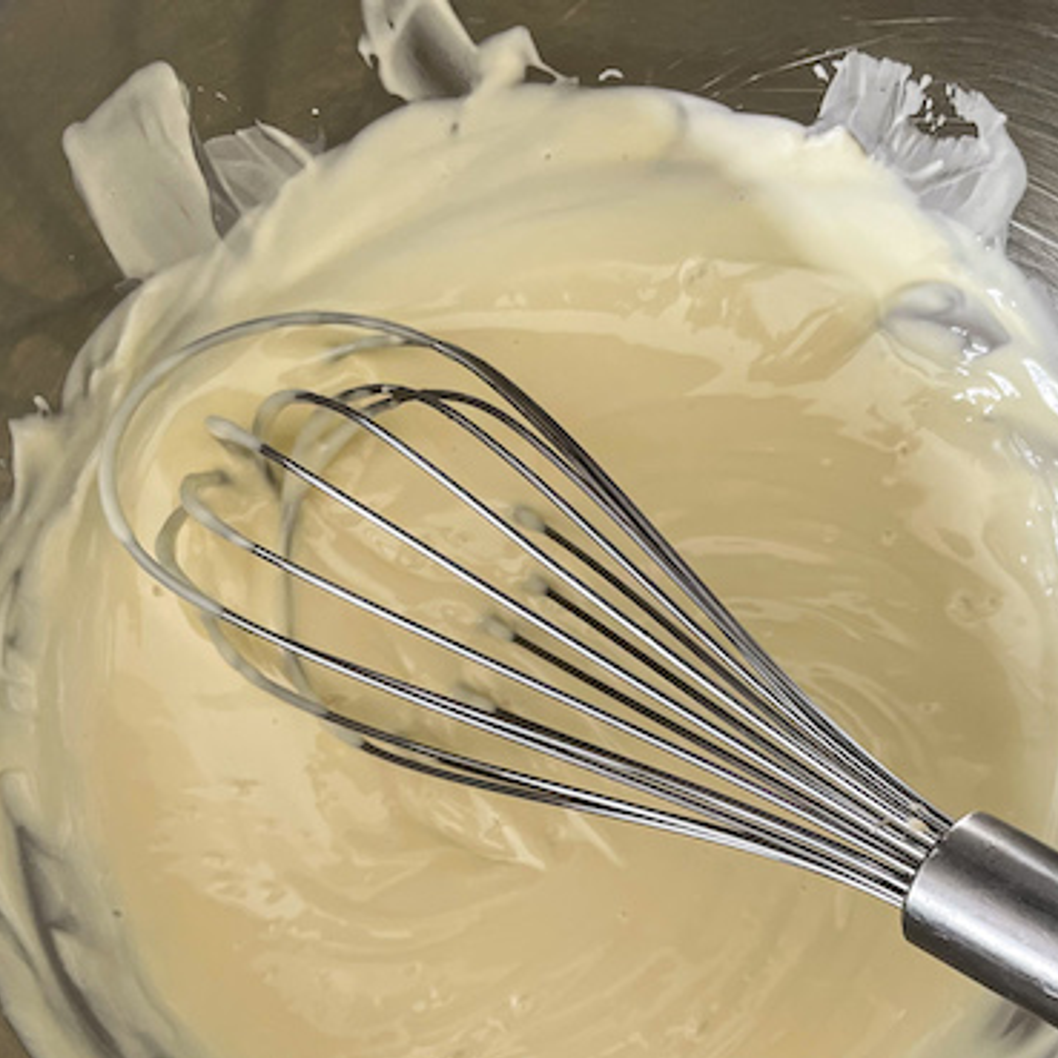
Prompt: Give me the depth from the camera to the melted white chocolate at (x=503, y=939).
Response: The melted white chocolate at (x=503, y=939) sits about 35.1 cm away.

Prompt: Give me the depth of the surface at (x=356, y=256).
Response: The surface at (x=356, y=256) sits about 34.9 cm away.

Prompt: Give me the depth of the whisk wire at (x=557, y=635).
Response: The whisk wire at (x=557, y=635) sits about 30.3 cm away.

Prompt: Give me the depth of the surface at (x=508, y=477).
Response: The surface at (x=508, y=477) sits about 35.2 cm away.

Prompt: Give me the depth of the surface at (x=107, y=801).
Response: The surface at (x=107, y=801) sits about 34.6 cm away.

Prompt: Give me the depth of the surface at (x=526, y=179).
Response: The surface at (x=526, y=179) sits about 34.8 cm away.

